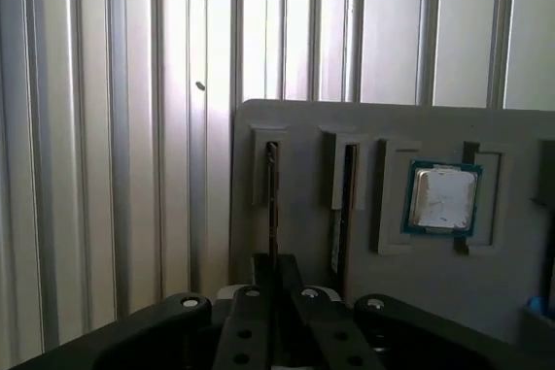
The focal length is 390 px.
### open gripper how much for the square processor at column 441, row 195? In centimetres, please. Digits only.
3.5

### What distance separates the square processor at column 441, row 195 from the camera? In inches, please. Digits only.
7.3

